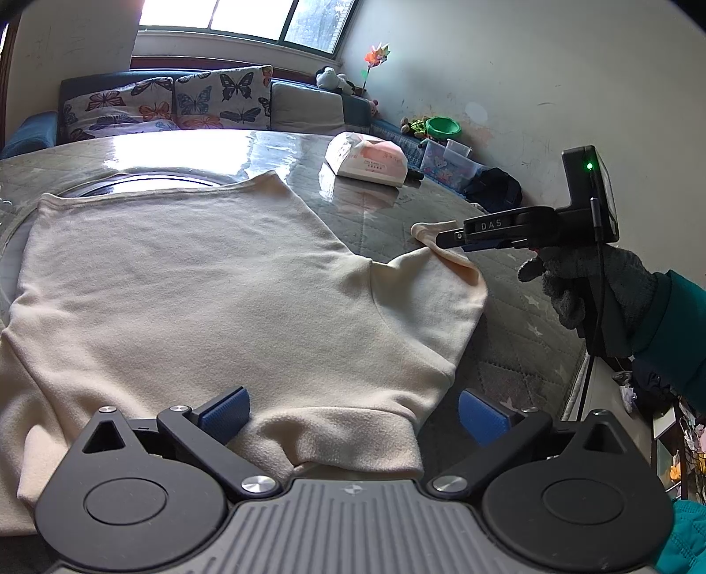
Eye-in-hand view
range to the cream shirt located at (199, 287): 8.2 in.
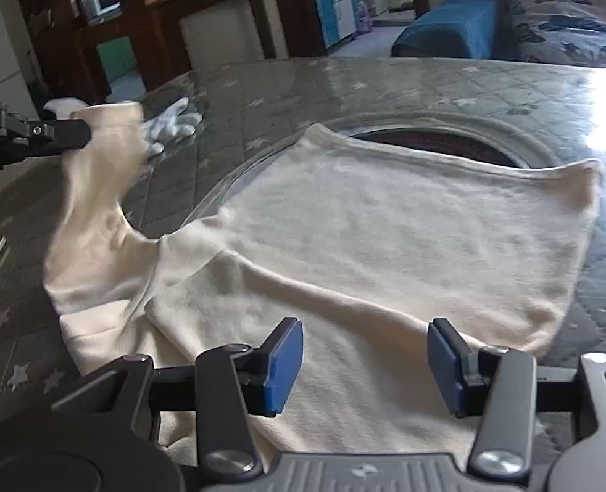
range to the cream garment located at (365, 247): 12.2 in.
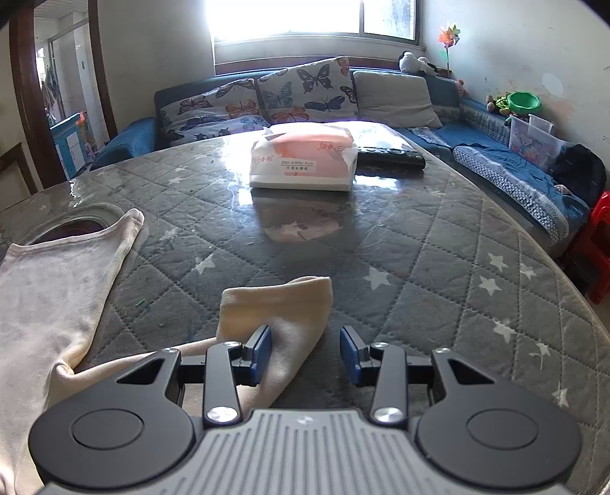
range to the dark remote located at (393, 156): 14.7 in.
